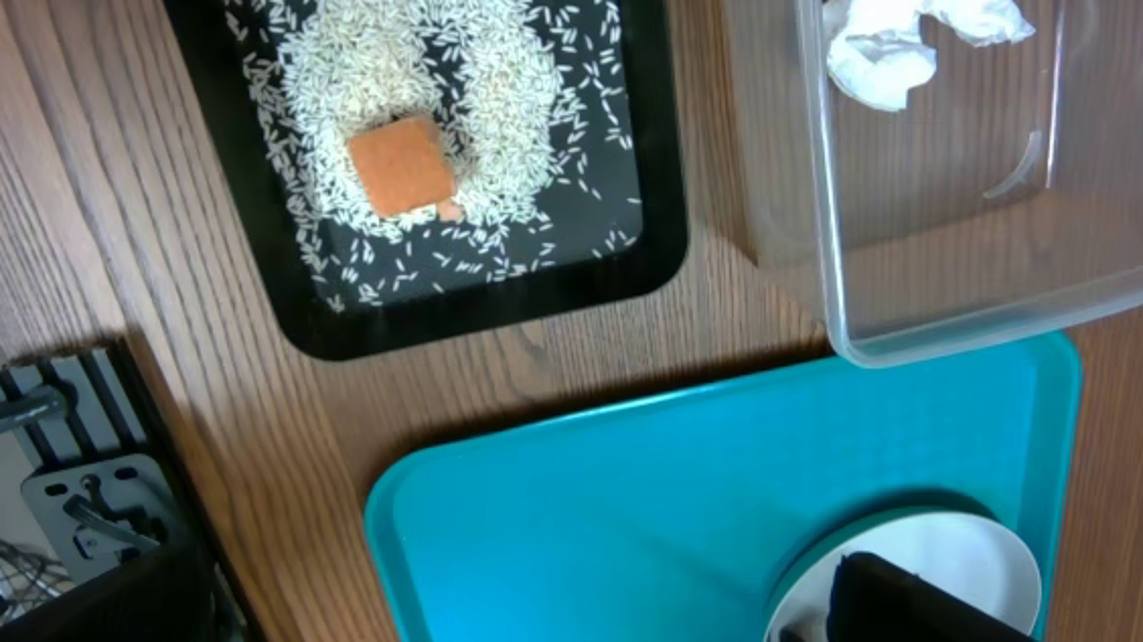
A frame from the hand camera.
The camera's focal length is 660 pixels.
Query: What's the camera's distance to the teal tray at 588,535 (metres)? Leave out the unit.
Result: 0.393
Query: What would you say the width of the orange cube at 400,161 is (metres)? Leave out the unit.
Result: 0.036
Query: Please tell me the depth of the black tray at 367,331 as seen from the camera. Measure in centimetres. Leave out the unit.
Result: 32.5
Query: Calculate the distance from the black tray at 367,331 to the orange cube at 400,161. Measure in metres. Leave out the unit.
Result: 0.088
